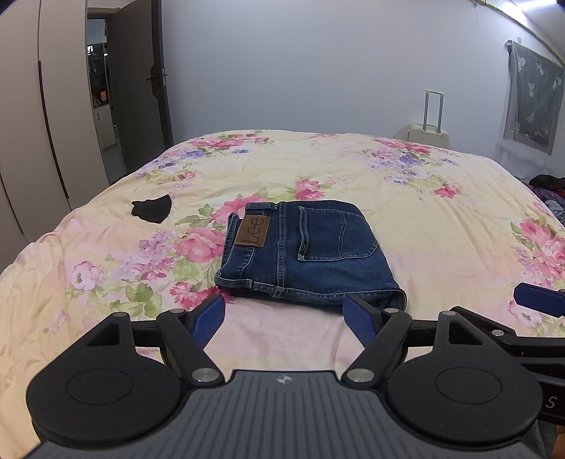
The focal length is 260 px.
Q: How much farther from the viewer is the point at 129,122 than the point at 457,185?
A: 1.60 m
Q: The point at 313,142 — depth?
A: 1.07 m
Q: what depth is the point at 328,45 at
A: 1.77 m
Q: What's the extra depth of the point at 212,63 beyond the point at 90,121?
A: 0.59 m
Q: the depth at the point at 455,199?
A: 0.65 m
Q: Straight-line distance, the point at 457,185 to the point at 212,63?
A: 2.30 m
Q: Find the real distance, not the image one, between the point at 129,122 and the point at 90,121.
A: 1.02 m
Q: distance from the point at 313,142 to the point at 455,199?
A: 0.63 m
